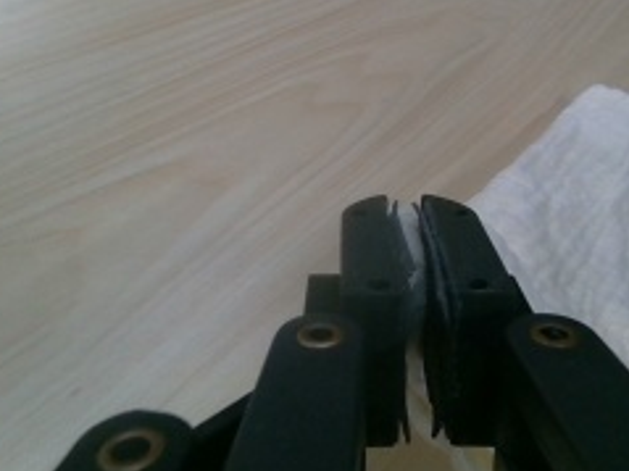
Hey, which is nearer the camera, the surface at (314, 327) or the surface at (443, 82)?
surface at (314, 327)

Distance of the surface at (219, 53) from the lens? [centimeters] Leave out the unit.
25.2

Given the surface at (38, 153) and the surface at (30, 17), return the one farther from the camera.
surface at (30, 17)

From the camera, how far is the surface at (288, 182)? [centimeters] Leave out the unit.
22.4

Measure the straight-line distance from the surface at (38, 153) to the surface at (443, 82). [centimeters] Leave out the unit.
19.0

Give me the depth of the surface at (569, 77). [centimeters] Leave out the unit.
32.4

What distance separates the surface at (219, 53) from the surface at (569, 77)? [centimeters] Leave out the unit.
20.7

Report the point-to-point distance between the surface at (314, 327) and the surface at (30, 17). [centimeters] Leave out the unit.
22.0

